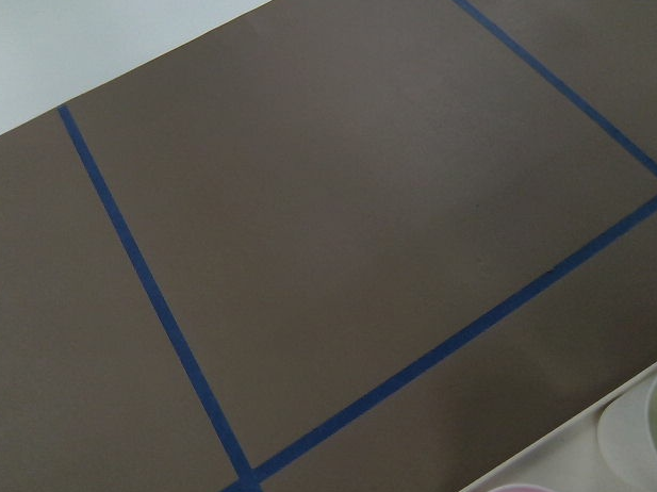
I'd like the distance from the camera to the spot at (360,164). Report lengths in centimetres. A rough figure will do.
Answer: Roughly 43 centimetres from the viewpoint.
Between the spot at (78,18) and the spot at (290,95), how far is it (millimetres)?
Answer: Estimated: 425 millimetres.
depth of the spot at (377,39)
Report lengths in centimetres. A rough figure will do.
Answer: 50 centimetres from the camera.
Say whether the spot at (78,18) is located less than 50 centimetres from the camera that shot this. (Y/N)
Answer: N
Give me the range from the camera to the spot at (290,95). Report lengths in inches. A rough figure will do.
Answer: Maybe 19 inches.
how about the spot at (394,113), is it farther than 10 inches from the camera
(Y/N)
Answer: Y
